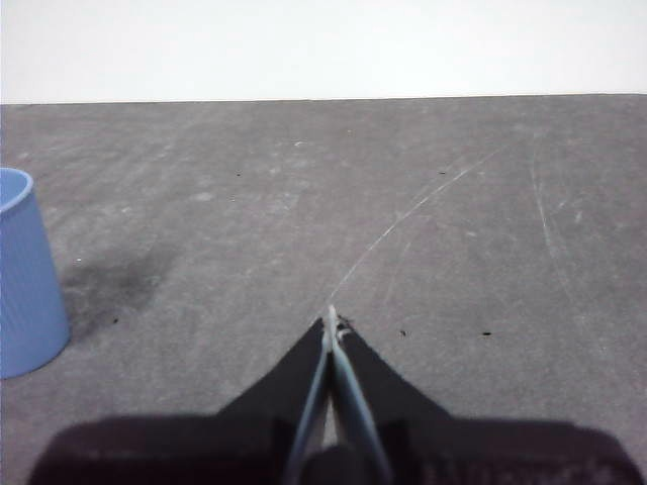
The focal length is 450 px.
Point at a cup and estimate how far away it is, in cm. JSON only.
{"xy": [25, 274], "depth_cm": 25.3}
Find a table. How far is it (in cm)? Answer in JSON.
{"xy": [425, 202], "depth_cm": 43.7}
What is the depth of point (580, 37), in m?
0.656
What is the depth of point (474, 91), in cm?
70.9
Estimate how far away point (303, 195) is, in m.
0.459
